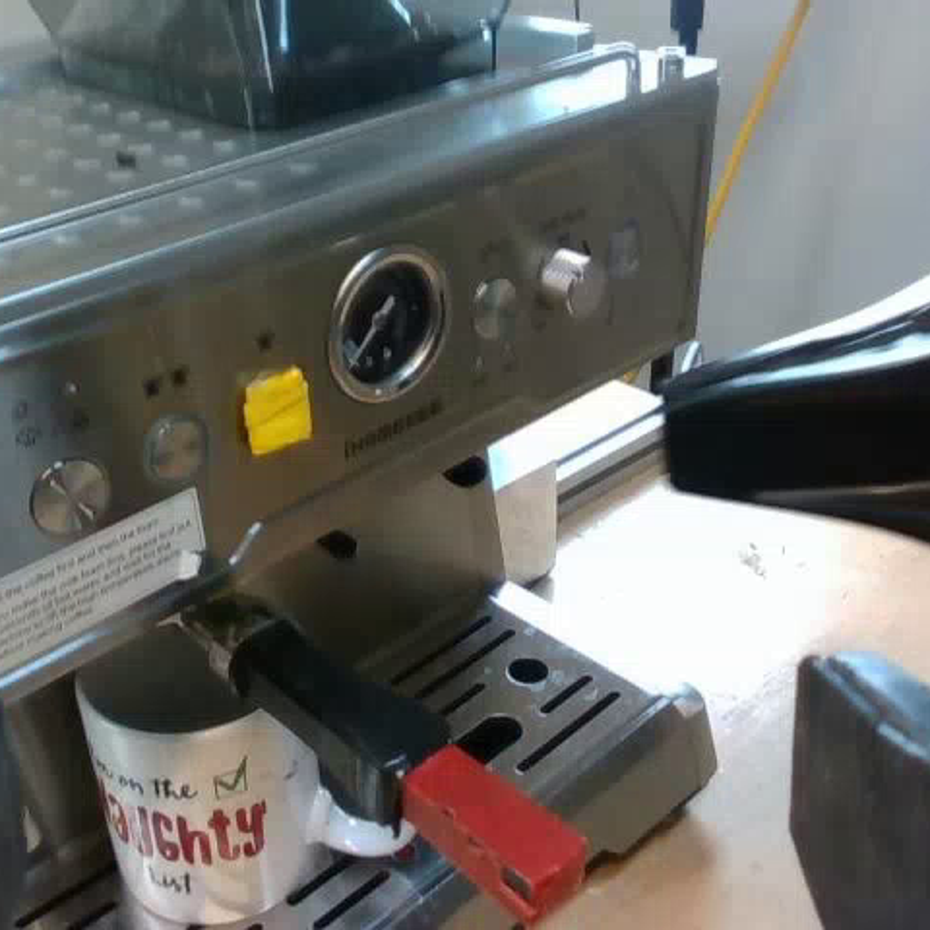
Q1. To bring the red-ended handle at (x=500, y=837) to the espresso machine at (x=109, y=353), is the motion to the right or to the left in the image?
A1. left

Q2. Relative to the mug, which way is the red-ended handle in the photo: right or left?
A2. right

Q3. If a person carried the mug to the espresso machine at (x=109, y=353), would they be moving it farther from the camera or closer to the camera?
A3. closer

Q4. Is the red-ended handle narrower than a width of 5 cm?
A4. yes

